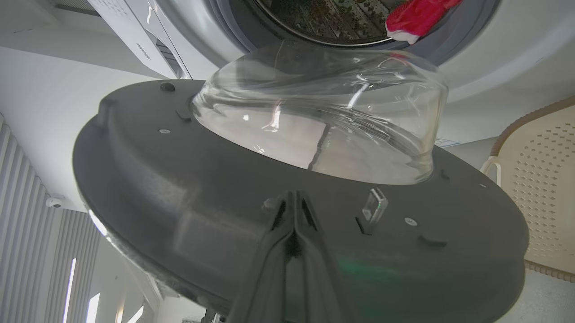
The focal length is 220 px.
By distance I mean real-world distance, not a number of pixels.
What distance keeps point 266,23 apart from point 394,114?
0.838 ft

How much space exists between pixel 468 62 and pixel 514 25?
0.222 feet

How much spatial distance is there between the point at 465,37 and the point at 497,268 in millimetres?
257

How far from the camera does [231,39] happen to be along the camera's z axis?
32.6 centimetres

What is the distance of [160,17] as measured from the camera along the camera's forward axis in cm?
29.4

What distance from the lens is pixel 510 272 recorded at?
13.0cm

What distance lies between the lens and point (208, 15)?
0.29 metres

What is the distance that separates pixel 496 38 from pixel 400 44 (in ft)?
0.46

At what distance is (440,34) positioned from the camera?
0.29 metres

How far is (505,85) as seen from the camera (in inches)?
11.66

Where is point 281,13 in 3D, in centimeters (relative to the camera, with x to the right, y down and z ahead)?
(-0.8, -24.5, 36.3)

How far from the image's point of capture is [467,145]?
0.57 meters

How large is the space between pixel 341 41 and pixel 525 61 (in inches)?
10.25

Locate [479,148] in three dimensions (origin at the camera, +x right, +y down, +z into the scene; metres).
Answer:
(0.485, -0.028, 0.541)

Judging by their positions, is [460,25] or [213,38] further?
[213,38]

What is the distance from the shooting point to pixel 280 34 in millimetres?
374

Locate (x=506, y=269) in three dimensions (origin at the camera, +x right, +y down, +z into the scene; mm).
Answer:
(137, 68, 130)

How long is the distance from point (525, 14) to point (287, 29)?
302mm

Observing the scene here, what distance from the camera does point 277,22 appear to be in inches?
14.25
